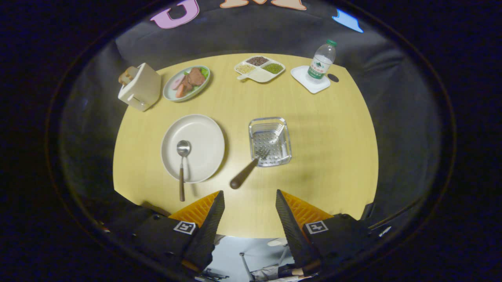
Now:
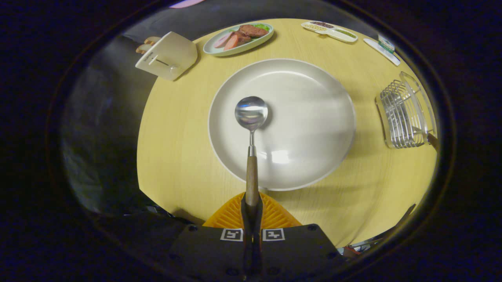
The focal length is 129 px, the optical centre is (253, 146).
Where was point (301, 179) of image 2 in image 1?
[199, 180]
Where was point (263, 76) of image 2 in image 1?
[190, 123]
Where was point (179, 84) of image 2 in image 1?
[146, 115]
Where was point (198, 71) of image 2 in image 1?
[159, 109]
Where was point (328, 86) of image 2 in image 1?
[219, 132]
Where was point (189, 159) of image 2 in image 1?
[151, 169]
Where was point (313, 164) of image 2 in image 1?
[206, 174]
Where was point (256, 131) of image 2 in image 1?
[184, 157]
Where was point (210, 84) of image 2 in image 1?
[164, 122]
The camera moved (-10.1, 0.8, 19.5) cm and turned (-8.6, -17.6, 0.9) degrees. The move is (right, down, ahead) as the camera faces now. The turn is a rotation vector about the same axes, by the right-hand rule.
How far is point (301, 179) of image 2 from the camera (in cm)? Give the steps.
Same point in image 1: (199, 180)
Lens distortion: too large to triangulate
Depth by eye ~ 15.1 cm
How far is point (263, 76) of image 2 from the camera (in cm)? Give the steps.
Same point in image 1: (190, 123)
Lens distortion: too large to triangulate
Depth by eye ~ 20.3 cm
